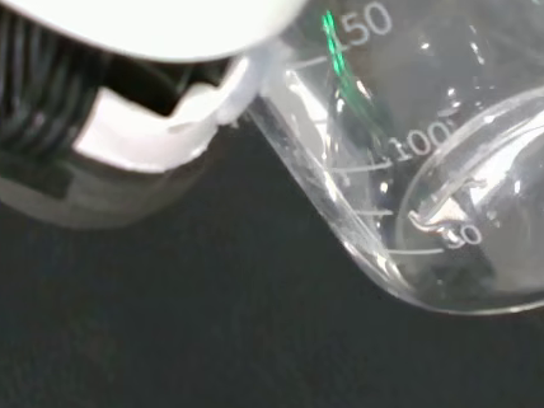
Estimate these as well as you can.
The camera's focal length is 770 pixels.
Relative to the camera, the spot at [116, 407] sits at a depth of 228 mm.
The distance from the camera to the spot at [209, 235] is 243 mm.
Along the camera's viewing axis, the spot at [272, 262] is 246 mm out.
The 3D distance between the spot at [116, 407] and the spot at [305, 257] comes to 74 mm.
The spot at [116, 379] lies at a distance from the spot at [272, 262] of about 59 mm.
